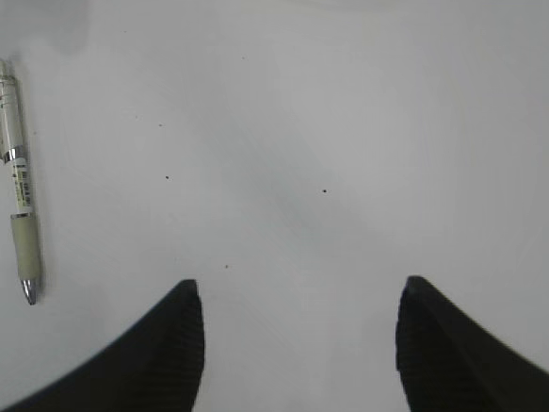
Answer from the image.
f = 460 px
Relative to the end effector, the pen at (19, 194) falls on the left.
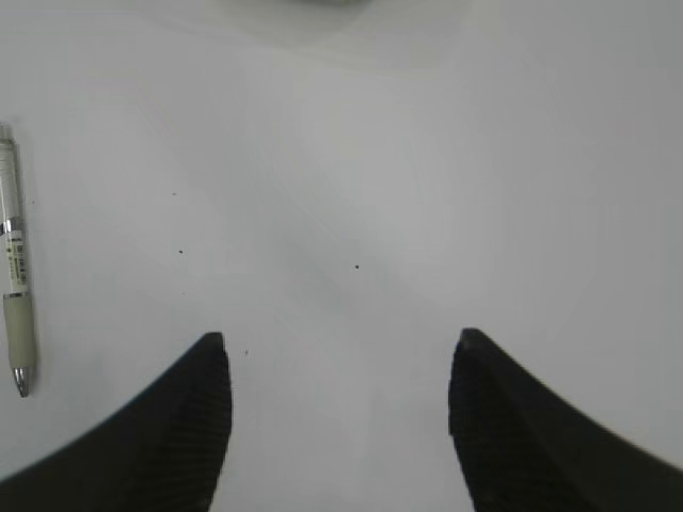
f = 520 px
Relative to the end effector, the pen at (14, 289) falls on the left.
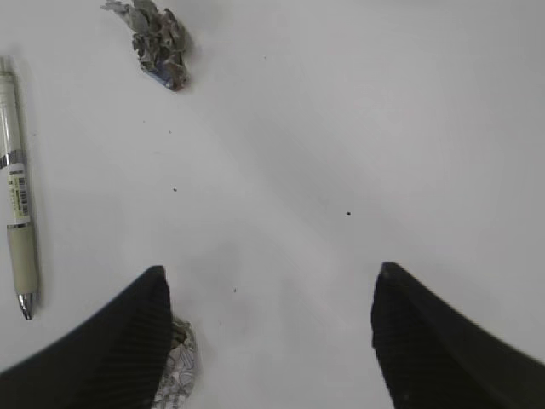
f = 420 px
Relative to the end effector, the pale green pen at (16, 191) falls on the left.
